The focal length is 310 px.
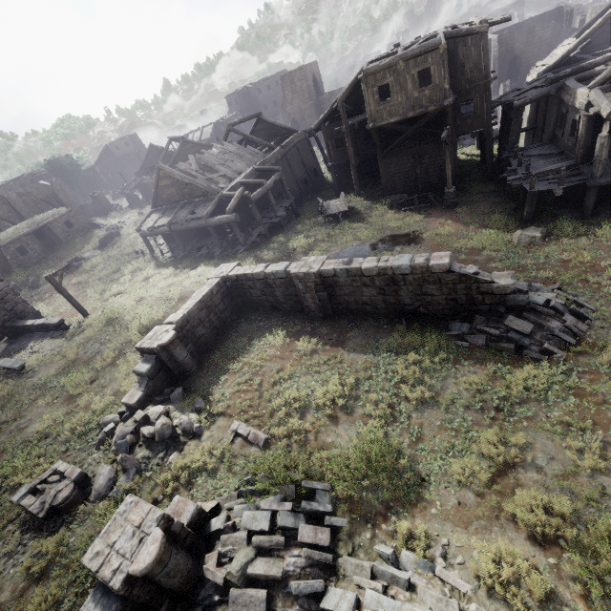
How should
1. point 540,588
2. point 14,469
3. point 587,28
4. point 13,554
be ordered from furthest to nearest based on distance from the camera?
point 587,28 → point 14,469 → point 13,554 → point 540,588

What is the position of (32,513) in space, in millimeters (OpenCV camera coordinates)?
(-7598, 5788, 8516)

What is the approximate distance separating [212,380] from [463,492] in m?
8.95

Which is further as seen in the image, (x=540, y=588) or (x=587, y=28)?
(x=587, y=28)

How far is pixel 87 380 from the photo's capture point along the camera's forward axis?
45.9ft

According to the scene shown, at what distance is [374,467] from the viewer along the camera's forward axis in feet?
25.0

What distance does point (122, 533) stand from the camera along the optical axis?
6195mm

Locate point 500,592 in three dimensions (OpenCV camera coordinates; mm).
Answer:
(3208, 4714, 5020)

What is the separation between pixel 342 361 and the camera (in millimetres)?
10938

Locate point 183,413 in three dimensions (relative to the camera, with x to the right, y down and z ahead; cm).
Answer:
(-427, 380, 1071)

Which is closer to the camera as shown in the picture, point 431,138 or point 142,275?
point 431,138

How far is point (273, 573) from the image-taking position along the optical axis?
6.04 m

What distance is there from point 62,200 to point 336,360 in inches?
1880

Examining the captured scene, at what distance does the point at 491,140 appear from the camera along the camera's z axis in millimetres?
20719

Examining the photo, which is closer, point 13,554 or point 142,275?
point 13,554

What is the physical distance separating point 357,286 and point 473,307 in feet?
13.7

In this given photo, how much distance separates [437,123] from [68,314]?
1142 inches

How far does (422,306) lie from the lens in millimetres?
11633

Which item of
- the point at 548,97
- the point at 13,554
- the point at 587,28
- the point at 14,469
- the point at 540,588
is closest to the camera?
the point at 540,588

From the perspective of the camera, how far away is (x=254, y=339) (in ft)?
44.6

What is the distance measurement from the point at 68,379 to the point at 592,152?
2759 centimetres

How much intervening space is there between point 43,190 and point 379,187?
52.5m

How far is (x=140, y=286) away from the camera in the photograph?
22734 mm
